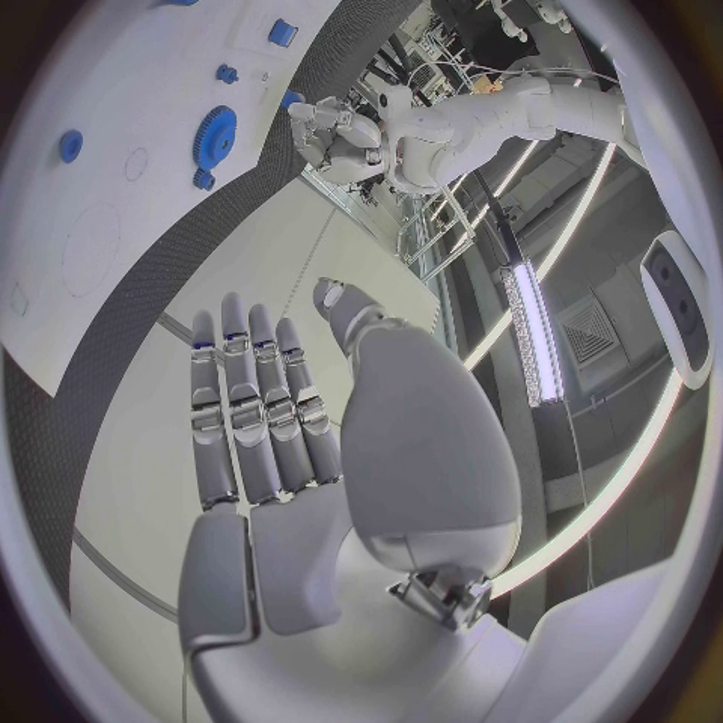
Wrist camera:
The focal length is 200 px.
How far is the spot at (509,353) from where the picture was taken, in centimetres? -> The camera is 204.9 centimetres from the spot at (509,353).
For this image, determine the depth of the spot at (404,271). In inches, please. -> Roughly 59.6 inches from the viewpoint.
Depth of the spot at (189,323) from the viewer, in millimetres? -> I'd estimate 1030 millimetres.
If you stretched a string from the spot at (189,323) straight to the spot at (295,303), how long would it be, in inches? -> I'd say 28.3 inches.
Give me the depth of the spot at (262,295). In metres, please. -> Close to 1.209 metres.
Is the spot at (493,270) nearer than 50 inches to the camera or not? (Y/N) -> N
